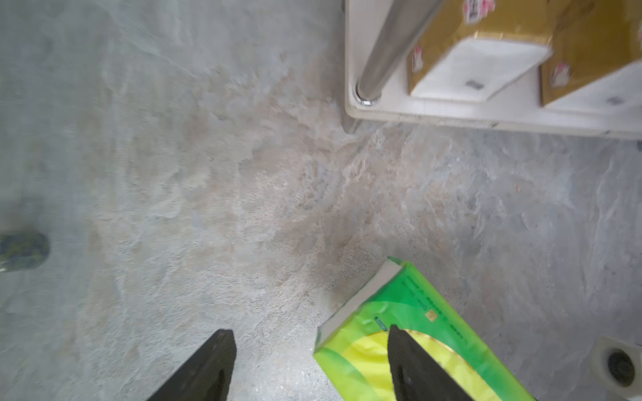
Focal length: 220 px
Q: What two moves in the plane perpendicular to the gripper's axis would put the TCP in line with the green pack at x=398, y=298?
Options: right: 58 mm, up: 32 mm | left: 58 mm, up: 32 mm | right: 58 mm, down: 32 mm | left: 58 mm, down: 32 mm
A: right: 58 mm, down: 32 mm
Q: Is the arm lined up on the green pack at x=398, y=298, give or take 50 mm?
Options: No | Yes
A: No
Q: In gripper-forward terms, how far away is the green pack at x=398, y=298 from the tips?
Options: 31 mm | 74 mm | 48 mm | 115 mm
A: 48 mm
